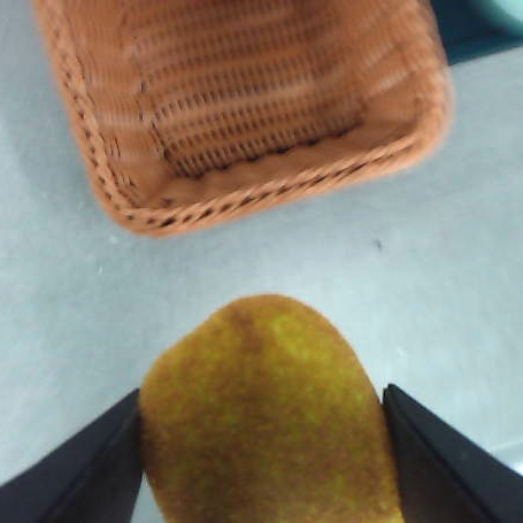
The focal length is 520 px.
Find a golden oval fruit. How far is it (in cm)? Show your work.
Location: (271, 431)
Edges: (143, 455), (382, 413)
Apparent size = √((382 - 143)² + (455 - 413)²) = 243 px
Physical size ≈ 5.0 cm
Depth = focal length · physical size / apparent size = 520 · 5.0 / 243 = 10.7 cm
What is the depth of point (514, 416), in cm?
34.4
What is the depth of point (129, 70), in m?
0.326
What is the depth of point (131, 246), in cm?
34.1
